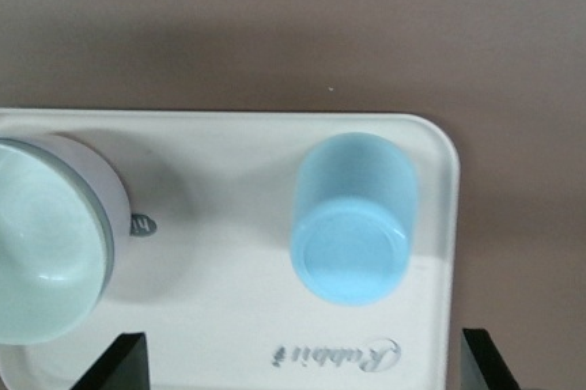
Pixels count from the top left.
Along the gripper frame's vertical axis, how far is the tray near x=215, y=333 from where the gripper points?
Down 3.3 in.
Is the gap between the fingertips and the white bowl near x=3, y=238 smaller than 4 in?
No.
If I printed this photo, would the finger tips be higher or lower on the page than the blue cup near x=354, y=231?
Lower.
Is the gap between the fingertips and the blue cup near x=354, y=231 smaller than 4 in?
Yes.
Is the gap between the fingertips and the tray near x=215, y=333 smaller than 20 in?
Yes.
